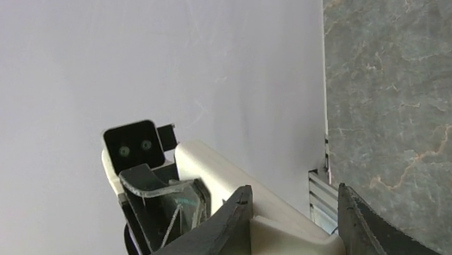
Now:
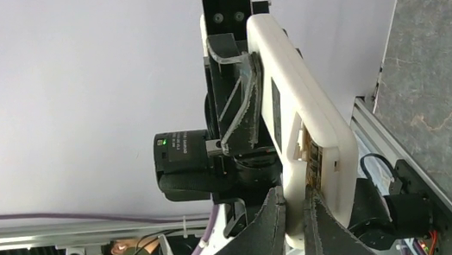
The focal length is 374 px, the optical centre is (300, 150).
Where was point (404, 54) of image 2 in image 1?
[346, 123]
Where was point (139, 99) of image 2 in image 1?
[85, 228]
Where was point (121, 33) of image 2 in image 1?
[55, 163]
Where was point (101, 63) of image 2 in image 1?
[36, 199]
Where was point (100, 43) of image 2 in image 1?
[33, 179]
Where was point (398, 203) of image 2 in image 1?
moved
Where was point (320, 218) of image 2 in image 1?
on the gripper
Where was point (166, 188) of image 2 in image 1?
out of view
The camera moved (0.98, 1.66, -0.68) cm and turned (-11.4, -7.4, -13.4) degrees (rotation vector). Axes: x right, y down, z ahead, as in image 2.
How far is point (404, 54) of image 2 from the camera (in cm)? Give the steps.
Match in image 1: (346, 123)
Lens distortion: small
Without the rotation = (346, 123) rotated by (11.4, 7.4, 13.4) degrees = (413, 63)
Shift in x = 413 - 404 = 9 px, too small to triangulate
Depth: about 58.6 cm
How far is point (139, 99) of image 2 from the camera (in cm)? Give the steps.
Match in image 1: (85, 228)
Lens distortion: small
Without the rotation = (85, 228) rotated by (11.4, 7.4, 13.4) degrees = (144, 108)
Shift in y = 108 - 99 = 9 px, too small to triangulate
Depth: about 66.8 cm
